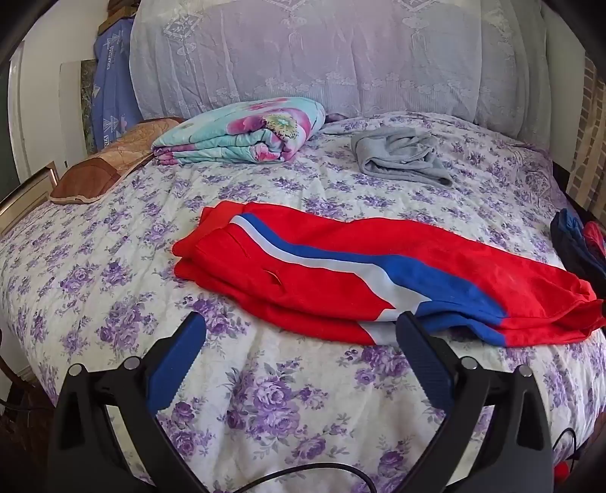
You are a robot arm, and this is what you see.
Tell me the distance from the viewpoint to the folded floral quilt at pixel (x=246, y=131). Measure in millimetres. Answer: 484 millimeters
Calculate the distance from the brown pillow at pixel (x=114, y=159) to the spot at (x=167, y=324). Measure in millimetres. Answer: 612 millimeters
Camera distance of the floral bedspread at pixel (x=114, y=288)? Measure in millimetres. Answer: 200 millimeters
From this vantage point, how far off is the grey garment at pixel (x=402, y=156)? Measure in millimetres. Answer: 475 millimeters
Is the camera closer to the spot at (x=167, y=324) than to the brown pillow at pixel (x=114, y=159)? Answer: yes
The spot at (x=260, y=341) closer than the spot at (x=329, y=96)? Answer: yes
